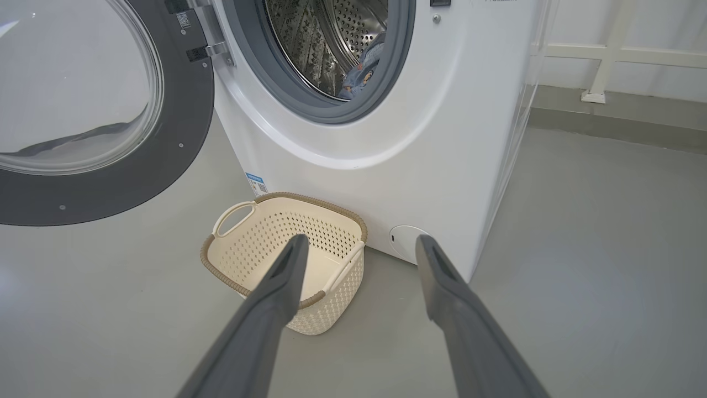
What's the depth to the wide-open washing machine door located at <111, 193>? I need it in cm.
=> 43.5 centimeters
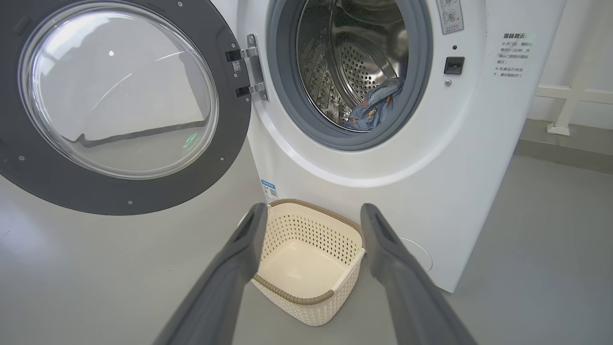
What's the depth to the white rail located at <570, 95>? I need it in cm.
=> 79.7 centimeters
